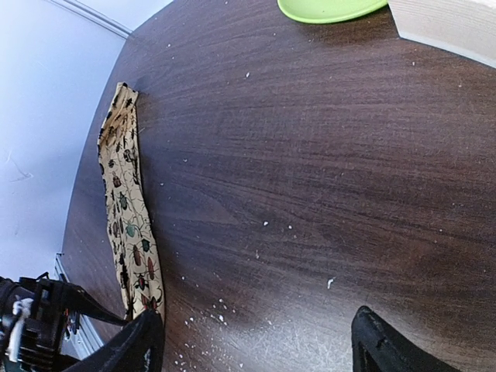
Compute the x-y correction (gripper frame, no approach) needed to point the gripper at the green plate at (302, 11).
4.6 cm right / 15.5 cm up
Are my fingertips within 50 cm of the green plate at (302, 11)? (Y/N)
Y
